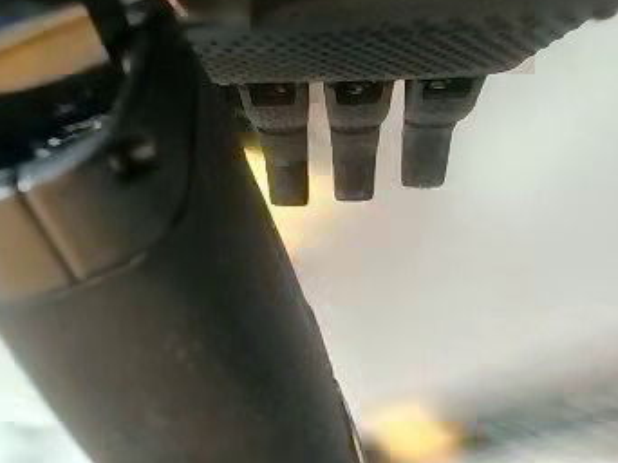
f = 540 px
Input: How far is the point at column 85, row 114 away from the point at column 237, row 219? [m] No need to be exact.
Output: 0.02
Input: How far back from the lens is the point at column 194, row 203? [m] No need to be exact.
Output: 0.06
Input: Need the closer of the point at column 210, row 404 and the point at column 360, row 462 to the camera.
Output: point at column 210, row 404
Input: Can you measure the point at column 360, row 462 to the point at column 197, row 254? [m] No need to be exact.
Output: 0.06
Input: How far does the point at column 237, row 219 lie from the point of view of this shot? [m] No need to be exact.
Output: 0.07
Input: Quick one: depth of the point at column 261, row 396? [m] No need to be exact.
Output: 0.07
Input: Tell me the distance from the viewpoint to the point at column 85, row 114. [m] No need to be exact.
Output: 0.05
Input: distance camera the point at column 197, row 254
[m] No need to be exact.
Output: 0.06
